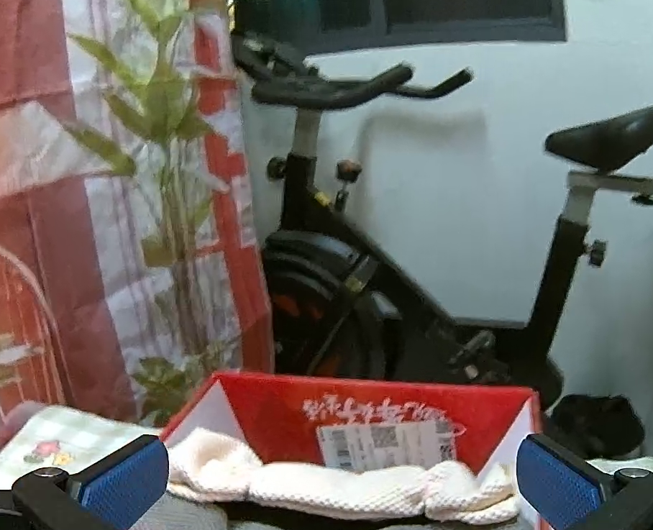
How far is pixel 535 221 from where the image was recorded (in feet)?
4.058

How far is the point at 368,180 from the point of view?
4.658ft

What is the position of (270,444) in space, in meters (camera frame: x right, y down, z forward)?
(-0.058, 0.184, 0.531)

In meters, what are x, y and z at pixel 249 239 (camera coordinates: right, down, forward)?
(-0.163, -0.055, 1.125)

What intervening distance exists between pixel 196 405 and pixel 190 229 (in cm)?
55.4

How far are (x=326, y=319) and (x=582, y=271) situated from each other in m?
0.641

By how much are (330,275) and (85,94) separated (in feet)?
2.160

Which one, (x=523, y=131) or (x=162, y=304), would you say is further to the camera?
(x=523, y=131)

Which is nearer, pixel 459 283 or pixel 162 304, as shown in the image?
pixel 162 304

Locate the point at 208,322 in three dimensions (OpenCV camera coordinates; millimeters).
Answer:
(-232, 111, 1040)

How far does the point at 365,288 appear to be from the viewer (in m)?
1.181

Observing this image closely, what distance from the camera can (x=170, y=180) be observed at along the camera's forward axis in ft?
3.047

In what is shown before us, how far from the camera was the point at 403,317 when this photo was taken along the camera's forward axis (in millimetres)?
1179

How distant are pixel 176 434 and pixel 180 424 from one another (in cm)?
1.3

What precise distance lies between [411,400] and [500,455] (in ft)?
0.316

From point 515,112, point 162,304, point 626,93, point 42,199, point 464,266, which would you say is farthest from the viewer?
point 464,266

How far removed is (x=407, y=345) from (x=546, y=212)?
1.534 feet

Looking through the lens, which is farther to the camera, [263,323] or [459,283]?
[459,283]

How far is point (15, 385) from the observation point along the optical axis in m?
0.671

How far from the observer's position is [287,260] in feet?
4.069

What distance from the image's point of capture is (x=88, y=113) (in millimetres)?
757

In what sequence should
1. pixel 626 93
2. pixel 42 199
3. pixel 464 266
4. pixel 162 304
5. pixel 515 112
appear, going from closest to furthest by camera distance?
pixel 42 199, pixel 162 304, pixel 626 93, pixel 515 112, pixel 464 266

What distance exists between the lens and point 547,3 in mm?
1184
